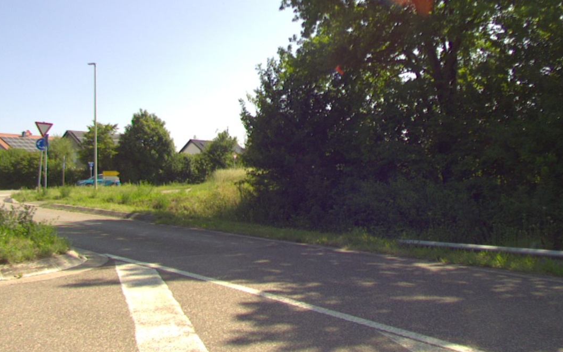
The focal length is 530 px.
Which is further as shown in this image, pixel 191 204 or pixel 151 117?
pixel 151 117

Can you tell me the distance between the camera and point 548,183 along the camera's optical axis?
1335 cm

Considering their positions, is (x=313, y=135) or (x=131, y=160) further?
(x=131, y=160)

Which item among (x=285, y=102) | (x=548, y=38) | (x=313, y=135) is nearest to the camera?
(x=548, y=38)

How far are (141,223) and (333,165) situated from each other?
6.76m

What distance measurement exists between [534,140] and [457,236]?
9.52 feet

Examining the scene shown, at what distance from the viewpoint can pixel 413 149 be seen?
1530 cm

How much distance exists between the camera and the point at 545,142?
1296 cm

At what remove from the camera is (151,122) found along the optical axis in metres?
63.2

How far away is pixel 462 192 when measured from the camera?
12.6m

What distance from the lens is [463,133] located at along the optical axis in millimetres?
14147

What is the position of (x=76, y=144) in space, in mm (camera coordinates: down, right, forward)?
(-4360, -29231, 74762)

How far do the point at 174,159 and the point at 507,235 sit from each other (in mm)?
55890

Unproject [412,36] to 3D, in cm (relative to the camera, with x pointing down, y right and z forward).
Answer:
(-412, 397, 1590)

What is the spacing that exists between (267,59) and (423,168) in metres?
7.03

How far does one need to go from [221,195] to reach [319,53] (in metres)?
6.89

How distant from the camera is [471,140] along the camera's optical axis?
1412 centimetres

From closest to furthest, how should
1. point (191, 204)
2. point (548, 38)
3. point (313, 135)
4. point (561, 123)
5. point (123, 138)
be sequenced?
point (561, 123) < point (548, 38) < point (313, 135) < point (191, 204) < point (123, 138)

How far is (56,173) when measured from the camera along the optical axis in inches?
2386

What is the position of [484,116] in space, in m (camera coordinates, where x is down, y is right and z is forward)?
(-1.71, 5.94, 15.47)

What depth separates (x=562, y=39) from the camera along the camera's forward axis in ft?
41.9

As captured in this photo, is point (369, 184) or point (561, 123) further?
point (369, 184)

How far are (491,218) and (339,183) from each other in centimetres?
585
